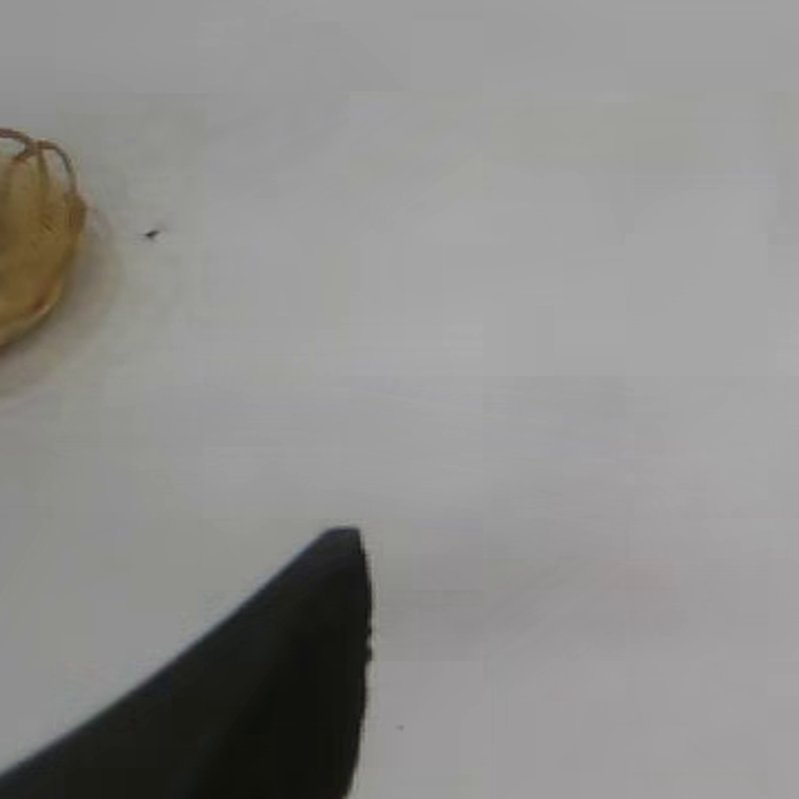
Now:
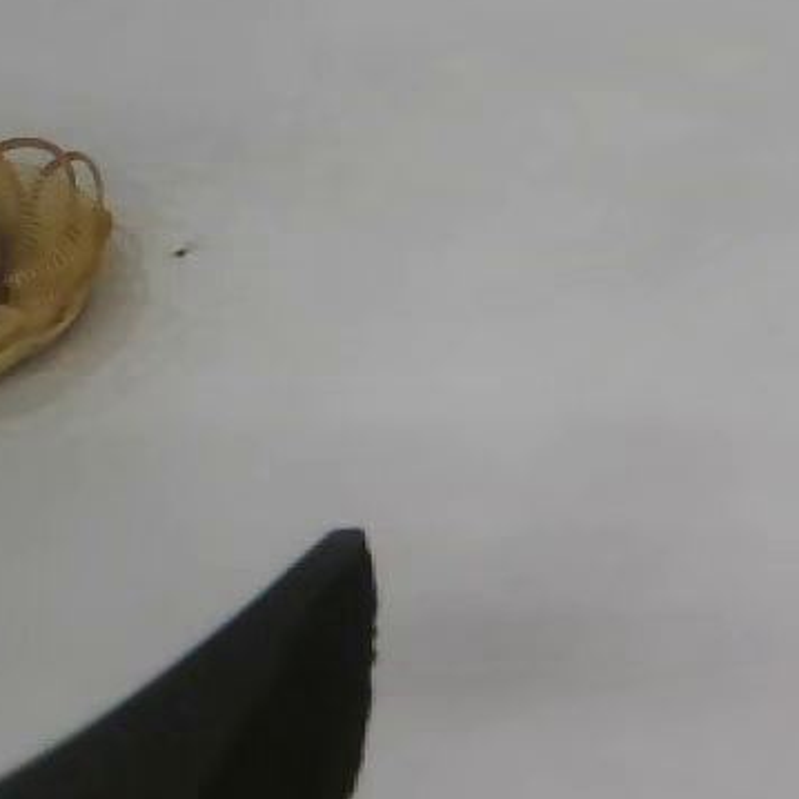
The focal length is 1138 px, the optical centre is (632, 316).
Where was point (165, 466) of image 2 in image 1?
[150, 440]
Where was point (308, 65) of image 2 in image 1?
[264, 46]
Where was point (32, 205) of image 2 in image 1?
[5, 193]
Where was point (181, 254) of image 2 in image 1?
[152, 236]
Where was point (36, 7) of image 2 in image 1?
out of view
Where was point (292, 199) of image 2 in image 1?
[256, 180]
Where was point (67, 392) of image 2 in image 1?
[52, 373]
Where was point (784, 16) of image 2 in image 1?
out of view
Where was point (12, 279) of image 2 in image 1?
out of view
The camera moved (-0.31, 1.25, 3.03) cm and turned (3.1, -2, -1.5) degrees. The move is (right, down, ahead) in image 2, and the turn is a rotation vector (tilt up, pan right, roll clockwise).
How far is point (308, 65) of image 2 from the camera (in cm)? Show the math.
Same point in image 1: (264, 46)
Lens distortion: small
With the camera's turn undone = (264, 46) rotated by (-3.1, 2, 1.5) degrees = (318, 104)
Parallax in y = 104 - 65 = 39 px
Pixels from centre = 104 - 316 = -212 px
Depth = (focal length · move down - pixels from centre · move ahead) / parallax = (1138 · 1.25 - (-212) · 3.03) / 39 = (1422.5 - (-642.36)) / 39 = 2064.86 / 39 = 52.9 cm
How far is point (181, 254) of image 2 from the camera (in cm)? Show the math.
Same point in image 1: (152, 236)
Lens distortion: small
With the camera's turn undone = (152, 236) rotated by (-3.1, 2, 1.5) degrees = (201, 287)
Parallax in y = 287 - 254 = 33 px
Pixels from centre = 287 - 316 = -29 px
Depth = (focal length · move down - pixels from centre · move ahead) / parallax = (1138 · 1.25 - (-29) · 3.03) / 33 = (1422.5 - (-87.87)) / 33 = 1510.37 / 33 = 45.8 cm
